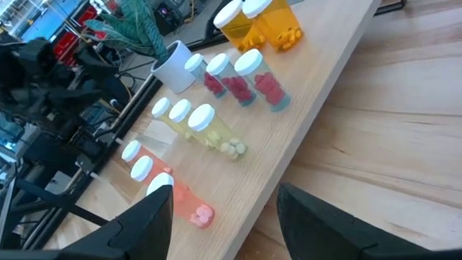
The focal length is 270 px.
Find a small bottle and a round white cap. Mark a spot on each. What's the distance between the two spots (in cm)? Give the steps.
Small bottle: at (252, 67), depth ≈ 24.2 cm
Round white cap: at (142, 168), depth ≈ 26.4 cm
Difference across the image ≈ 14.0 cm
Depth difference = 26.4 - 24.2 = 2.2 cm
Straight-line distance = √(difference across the image² + depth difference²) = √(14.0² + 2.2²) = 14.2 cm
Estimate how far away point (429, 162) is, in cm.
19.5
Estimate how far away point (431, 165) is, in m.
0.19
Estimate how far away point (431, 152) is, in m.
0.20
